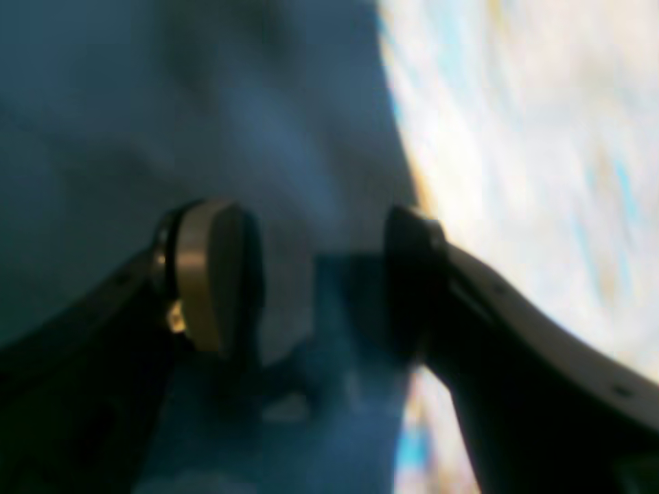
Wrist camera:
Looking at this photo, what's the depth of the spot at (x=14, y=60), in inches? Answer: 5 in
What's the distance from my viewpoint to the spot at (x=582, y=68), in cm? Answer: 14 cm
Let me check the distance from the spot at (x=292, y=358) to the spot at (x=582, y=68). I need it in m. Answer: 0.14 m
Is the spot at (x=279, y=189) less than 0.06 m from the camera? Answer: no
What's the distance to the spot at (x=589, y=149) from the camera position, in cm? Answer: 14 cm
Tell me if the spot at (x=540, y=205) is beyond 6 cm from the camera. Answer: yes
